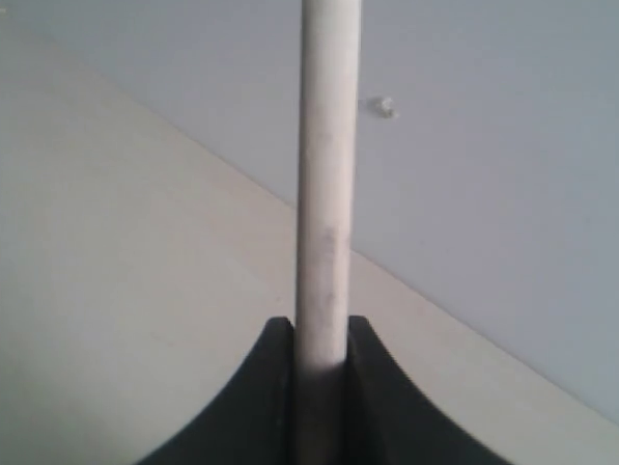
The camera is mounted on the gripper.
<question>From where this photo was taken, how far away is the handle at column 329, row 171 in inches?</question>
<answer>About 3 inches</answer>
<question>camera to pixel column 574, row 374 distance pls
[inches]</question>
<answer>About 15 inches</answer>
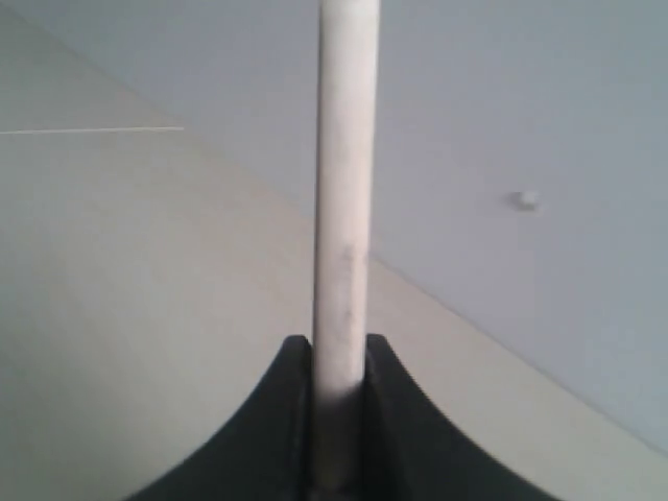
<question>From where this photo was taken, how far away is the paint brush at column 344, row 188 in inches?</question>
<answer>About 3 inches</answer>
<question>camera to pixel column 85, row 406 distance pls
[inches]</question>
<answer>About 12 inches</answer>
